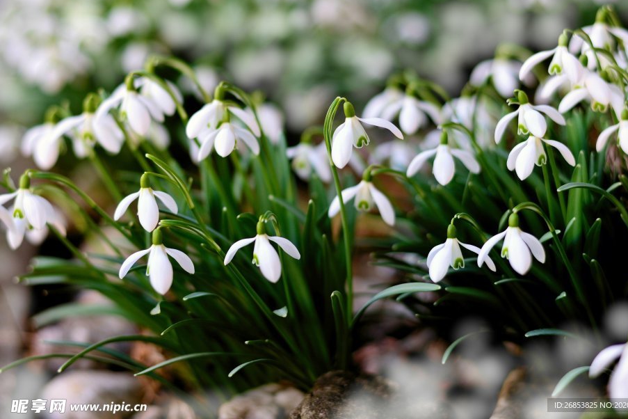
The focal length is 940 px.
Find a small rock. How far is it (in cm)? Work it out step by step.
Position in the image: (92, 392)
Edges: (40, 395), (141, 390)
Size in pixels = sqrt((141 - 40)**2 + (395 - 390)**2) = 101 px
Real size ~ 5.8 cm
Depth = focal length * real size / size in pixels = 940 * 5.8 / 101 = 54.0 cm
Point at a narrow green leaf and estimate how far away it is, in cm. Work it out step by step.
Position in the image: (186, 358)
Edges: (134, 373), (243, 355)
Size in pixels = sqrt((243 - 134)**2 + (373 - 355)**2) = 110 px
Real size ~ 5.4 cm
Depth = focal length * real size / size in pixels = 940 * 5.4 / 110 = 46.1 cm
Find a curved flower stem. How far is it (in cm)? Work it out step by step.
Position in the image: (341, 206)
Edges: (334, 99), (350, 323)
Size in pixels = sqrt((350 - 334)**2 + (323 - 99)**2) = 225 px
Real size ~ 11.5 cm
Depth = focal length * real size / size in pixels = 940 * 11.5 / 225 = 48.0 cm
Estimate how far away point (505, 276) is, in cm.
47.2
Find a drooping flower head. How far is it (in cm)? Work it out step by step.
Position in the image: (265, 252)
Edges: (232, 244), (298, 259)
Size in pixels = sqrt((298 - 232)**2 + (259 - 244)**2) = 68 px
Real size ~ 3.1 cm
Depth = focal length * real size / size in pixels = 940 * 3.1 / 68 = 42.9 cm
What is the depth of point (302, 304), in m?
0.49
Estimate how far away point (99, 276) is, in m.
0.52
